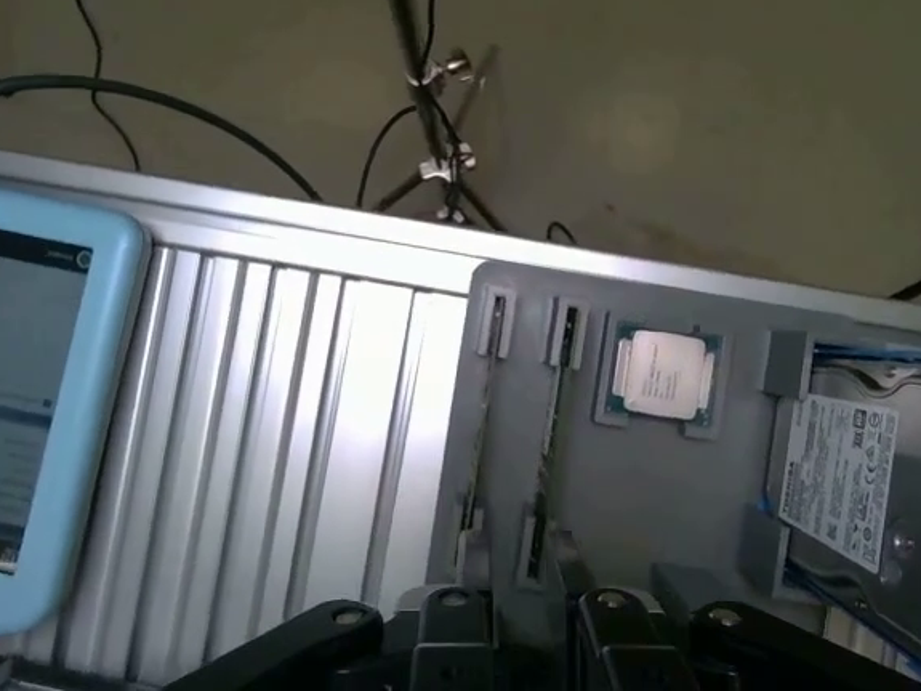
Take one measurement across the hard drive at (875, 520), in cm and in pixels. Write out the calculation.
Real size: about 10.0 cm
Endpoints: (875, 363), (875, 629)
Size in the image = 629 - 363 = 266 px
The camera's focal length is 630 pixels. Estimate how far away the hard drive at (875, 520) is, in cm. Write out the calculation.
Distance = focal length * real size / size in the image = 630 * 10.0 / 266 = 23.7 cm
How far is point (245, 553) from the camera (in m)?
0.338
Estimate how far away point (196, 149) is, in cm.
119.4
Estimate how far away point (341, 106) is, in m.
1.205
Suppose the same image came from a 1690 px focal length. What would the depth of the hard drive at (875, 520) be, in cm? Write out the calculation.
Distance = focal length * real size / size in the image = 1690 * 10.0 / 266 = 63.5 cm
